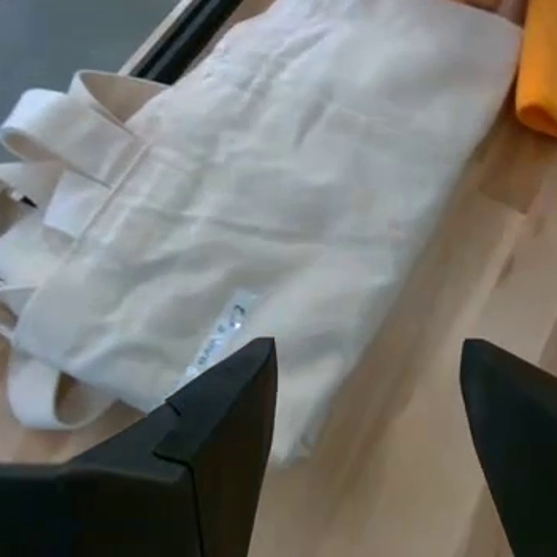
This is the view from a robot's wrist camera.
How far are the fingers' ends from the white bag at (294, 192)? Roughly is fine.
Around 0.21 m.

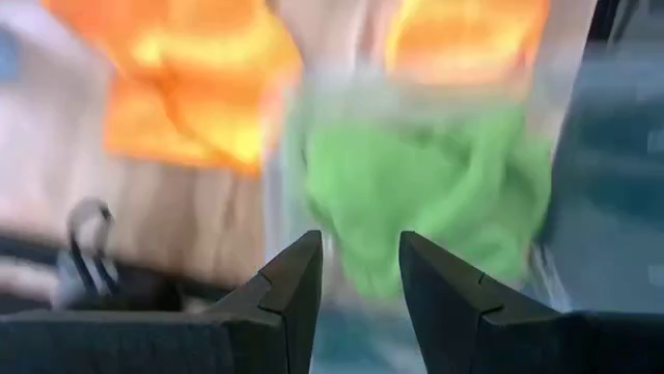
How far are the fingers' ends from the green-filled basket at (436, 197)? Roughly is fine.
Around 0.24 m.

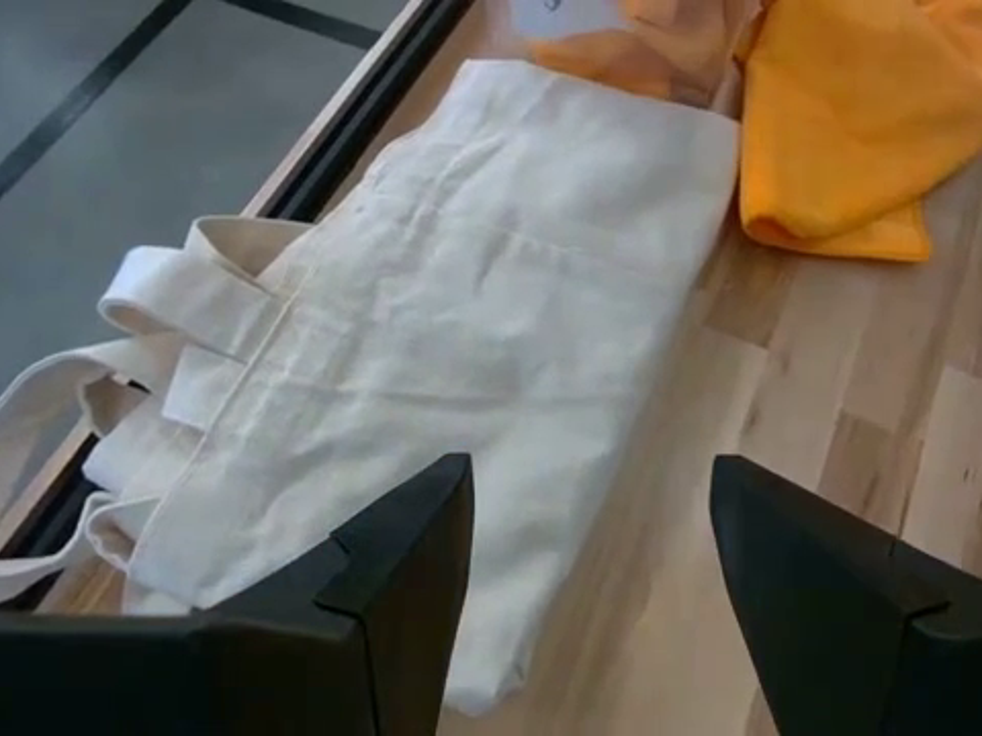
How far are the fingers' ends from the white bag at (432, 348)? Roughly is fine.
Around 0.22 m.

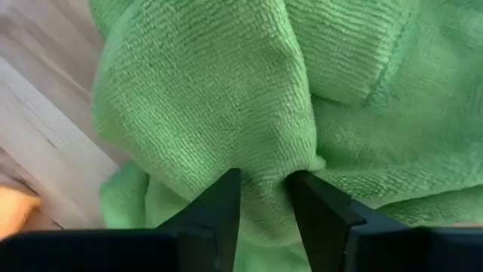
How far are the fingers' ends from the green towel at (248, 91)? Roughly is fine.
Around 0.04 m.

